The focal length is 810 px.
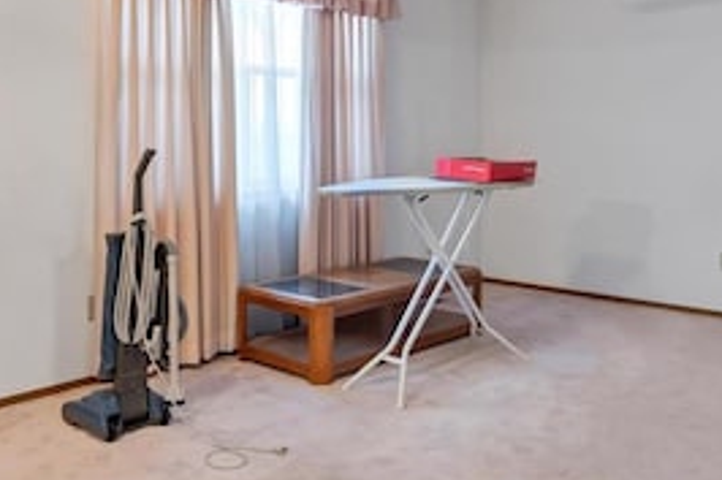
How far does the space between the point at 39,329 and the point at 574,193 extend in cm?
377

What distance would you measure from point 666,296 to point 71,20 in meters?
4.03

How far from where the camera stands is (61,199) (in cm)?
339

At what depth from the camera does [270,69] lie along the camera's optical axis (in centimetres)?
430

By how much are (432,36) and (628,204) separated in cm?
170

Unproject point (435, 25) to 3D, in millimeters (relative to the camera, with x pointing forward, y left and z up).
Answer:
(5577, -502, 1506)

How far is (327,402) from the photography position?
11.6 ft

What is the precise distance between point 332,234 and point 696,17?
264 cm

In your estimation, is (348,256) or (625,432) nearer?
(625,432)

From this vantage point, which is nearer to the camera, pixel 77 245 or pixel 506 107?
pixel 77 245

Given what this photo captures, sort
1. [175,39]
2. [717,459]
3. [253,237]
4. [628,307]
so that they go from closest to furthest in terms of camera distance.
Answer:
[717,459], [175,39], [253,237], [628,307]

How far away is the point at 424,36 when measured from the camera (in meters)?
5.50

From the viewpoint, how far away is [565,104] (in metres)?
5.75

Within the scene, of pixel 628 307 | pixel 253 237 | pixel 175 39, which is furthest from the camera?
pixel 628 307

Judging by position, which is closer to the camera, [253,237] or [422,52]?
[253,237]

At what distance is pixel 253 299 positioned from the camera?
13.4 feet

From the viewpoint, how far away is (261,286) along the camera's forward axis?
4.14m

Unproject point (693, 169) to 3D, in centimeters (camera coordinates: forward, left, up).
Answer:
(527, -204, 47)

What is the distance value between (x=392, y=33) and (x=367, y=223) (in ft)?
4.20

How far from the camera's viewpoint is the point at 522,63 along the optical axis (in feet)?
19.3

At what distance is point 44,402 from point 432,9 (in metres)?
3.62

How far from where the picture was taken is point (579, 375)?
13.1 ft

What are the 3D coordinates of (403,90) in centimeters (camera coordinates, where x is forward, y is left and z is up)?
(537, -26, 101)
